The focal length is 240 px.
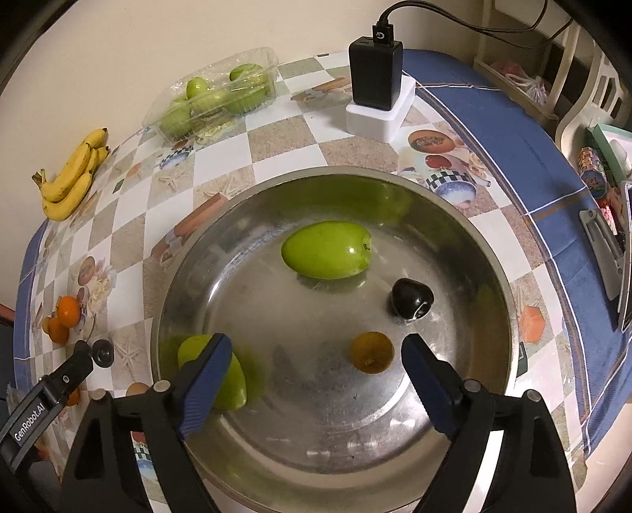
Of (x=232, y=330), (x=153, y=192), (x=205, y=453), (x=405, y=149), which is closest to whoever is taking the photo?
(x=205, y=453)

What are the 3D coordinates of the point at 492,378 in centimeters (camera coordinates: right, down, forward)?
(10.7, 6.4, 10.6)

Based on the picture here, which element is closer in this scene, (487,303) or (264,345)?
(487,303)

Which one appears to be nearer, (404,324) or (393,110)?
(404,324)

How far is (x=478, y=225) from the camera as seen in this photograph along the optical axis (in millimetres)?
162

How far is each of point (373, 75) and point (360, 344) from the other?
0.676 ft

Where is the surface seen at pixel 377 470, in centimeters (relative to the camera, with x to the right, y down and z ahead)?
(4.0, 12.9, 11.4)

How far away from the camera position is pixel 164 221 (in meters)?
0.208

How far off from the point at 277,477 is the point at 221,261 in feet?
0.522

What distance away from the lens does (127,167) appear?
0.269 metres

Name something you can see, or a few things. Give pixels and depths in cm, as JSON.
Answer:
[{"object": "dark cherry", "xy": [412, 298], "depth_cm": 13.2}, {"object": "large green fruit", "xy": [327, 249], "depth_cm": 14.0}, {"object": "steel bowl", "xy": [466, 233], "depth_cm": 13.0}, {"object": "small yellow-brown fruit", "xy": [372, 352], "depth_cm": 12.4}]

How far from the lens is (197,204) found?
0.208 metres

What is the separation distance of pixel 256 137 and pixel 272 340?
208mm

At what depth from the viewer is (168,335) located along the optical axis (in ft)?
0.462

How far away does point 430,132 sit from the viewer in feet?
0.668

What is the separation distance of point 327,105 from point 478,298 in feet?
0.827

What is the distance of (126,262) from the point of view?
0.662 ft

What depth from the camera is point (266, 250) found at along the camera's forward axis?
178 mm
